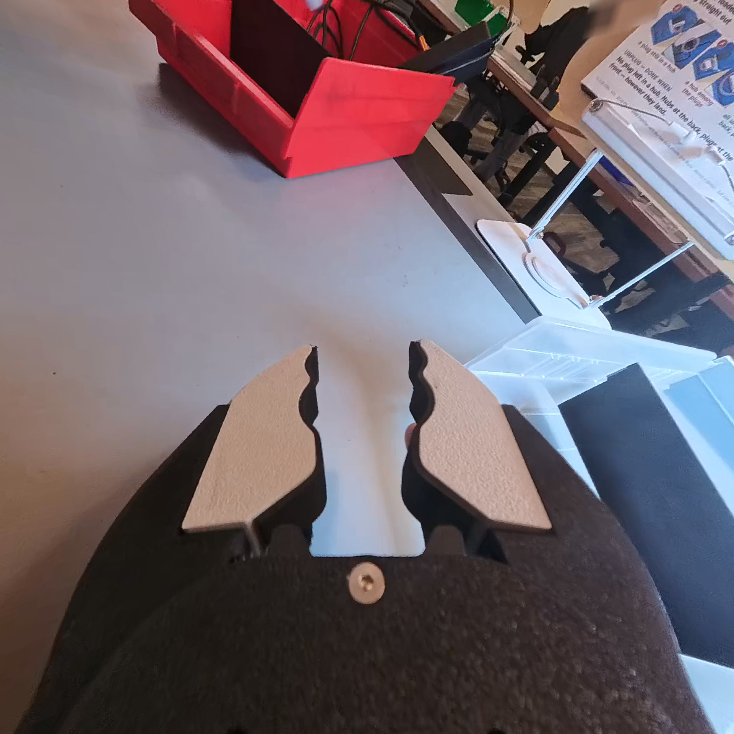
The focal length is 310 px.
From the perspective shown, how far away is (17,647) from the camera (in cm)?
10.6

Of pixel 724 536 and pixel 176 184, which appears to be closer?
pixel 724 536

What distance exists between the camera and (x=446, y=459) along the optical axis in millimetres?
75

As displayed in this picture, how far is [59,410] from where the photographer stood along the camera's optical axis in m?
0.143

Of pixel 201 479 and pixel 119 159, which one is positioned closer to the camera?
pixel 201 479

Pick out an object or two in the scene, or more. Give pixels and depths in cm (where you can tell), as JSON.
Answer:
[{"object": "clear plastic bin", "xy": [556, 357]}, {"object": "printed sheet", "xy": [675, 79], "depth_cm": 29.8}, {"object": "red bin", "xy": [357, 119], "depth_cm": 30.3}]

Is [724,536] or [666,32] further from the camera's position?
[666,32]

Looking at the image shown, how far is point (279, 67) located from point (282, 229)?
0.709 ft

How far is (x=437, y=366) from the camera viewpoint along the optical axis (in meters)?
0.110

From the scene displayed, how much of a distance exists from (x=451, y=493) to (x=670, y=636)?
0.122ft

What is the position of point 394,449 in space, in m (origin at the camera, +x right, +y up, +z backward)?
(0.019, -0.056, -0.209)

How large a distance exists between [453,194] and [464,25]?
1.927 metres

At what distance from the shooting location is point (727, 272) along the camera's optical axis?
29.2 centimetres

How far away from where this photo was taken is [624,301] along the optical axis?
1.715 meters

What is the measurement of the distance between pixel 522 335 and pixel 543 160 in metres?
2.017

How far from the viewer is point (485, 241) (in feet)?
1.418

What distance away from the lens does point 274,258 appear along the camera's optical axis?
247 millimetres

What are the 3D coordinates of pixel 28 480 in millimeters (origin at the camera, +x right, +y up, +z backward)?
(-140, -47, -128)
